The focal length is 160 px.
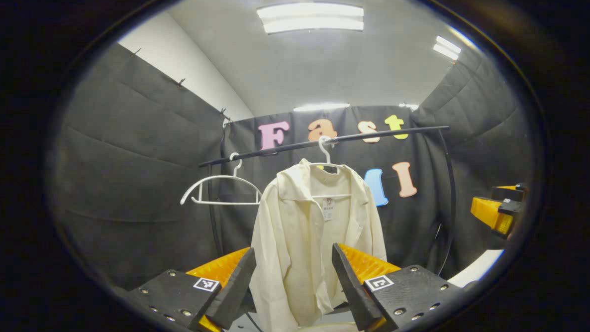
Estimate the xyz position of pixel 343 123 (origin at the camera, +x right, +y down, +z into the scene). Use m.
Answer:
(0.412, -0.411, 1.264)

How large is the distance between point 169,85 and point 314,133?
1.309 m

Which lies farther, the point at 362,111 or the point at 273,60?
the point at 273,60

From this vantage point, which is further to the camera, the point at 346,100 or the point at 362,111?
the point at 346,100

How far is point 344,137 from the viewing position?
0.470 metres

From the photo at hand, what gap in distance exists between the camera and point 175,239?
67.5 cm

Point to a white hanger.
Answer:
(328,158)

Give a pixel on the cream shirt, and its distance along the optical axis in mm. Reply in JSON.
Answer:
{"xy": [302, 245], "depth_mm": 343}

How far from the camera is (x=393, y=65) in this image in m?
1.481

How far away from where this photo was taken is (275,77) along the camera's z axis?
215.8 centimetres

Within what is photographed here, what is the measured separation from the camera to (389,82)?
1819 mm

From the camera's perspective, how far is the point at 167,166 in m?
0.773

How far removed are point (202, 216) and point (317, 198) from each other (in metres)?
0.964

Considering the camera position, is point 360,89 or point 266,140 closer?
point 266,140

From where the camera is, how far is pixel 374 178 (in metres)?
1.011

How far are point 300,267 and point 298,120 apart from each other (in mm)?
1304

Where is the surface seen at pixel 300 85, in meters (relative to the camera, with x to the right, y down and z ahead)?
(0.091, -1.490, 2.294)

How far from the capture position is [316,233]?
1.005 feet

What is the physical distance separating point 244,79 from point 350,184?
2580mm
